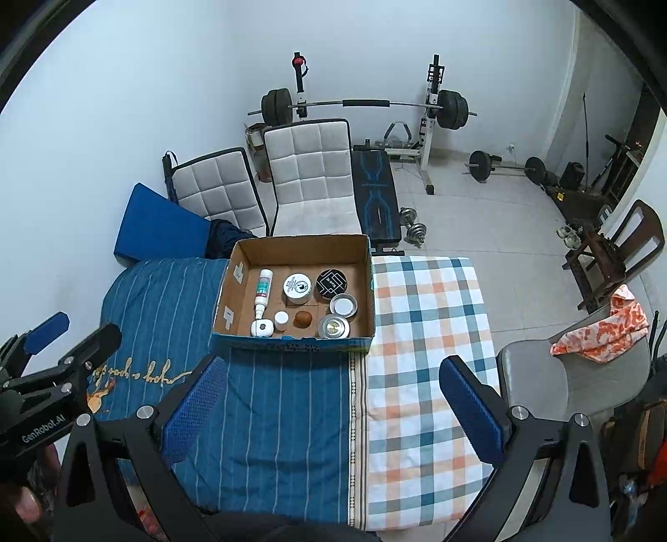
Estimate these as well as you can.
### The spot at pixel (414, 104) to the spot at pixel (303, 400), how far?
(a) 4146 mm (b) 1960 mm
(b) 1960 mm

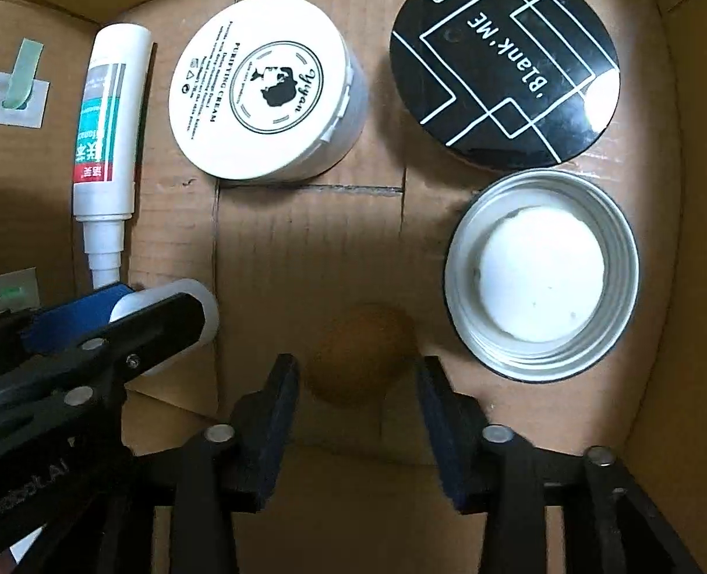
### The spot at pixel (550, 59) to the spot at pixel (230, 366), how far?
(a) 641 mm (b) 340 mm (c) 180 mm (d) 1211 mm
(c) 180 mm

